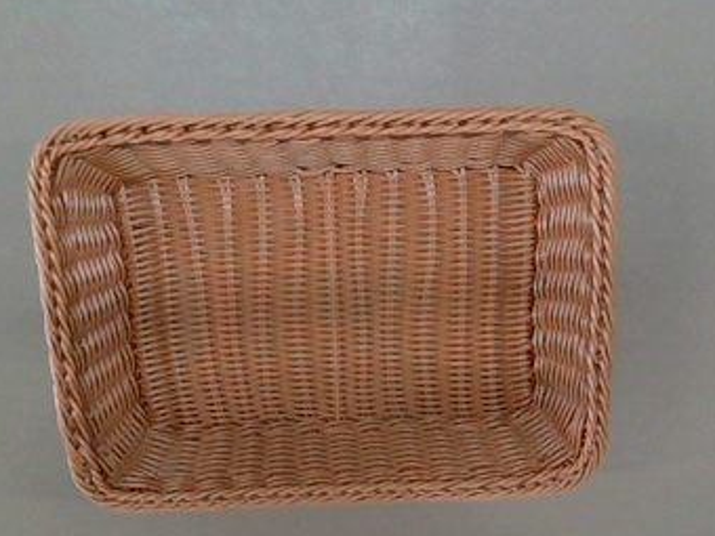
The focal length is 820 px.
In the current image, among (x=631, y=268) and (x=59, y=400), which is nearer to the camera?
(x=59, y=400)

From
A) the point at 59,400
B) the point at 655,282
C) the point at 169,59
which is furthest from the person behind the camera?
the point at 655,282

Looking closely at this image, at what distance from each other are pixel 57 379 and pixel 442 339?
249 mm

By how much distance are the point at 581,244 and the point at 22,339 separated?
375 mm

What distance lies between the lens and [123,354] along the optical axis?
540 millimetres

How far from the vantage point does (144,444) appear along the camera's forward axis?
545 millimetres

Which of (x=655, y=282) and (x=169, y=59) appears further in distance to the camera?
(x=655, y=282)

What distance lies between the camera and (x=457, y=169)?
1.758ft

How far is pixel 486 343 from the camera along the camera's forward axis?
55.7cm

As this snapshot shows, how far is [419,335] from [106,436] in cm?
21.7

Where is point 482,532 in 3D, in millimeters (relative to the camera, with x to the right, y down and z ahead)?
(92, 195, 586)

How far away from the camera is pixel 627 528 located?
589 mm

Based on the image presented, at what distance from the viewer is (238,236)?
0.539 metres

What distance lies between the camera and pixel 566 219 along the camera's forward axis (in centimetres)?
51.9

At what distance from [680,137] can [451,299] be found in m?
0.185

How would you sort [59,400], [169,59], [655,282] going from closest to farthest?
[59,400] → [169,59] → [655,282]

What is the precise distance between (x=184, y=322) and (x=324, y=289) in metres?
0.097

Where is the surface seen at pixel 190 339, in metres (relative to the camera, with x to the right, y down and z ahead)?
(-0.113, 0.049, 0.549)

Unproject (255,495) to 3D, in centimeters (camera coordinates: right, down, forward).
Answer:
(-6.5, 14.5, 51.0)

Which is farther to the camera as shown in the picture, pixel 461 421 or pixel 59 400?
pixel 461 421

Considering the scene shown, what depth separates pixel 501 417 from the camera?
0.564m

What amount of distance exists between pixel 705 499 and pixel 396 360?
0.256m

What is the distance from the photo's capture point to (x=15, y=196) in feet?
1.760
